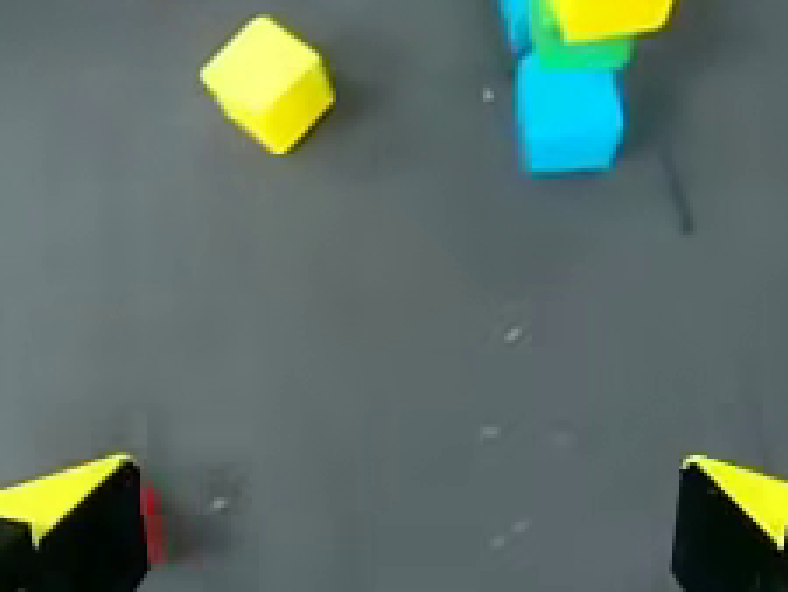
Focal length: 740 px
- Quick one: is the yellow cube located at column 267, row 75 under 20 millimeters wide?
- No
